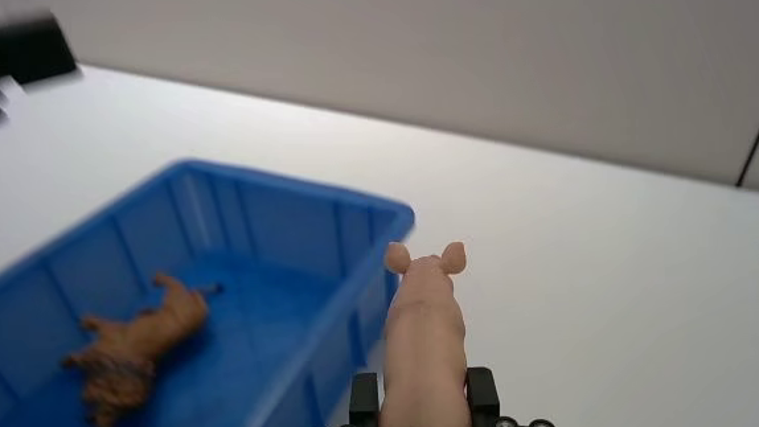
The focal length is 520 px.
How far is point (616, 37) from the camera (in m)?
0.44
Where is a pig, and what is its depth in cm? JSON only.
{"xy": [426, 419], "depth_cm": 15.1}
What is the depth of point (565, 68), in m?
0.47
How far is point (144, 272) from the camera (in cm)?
33.7
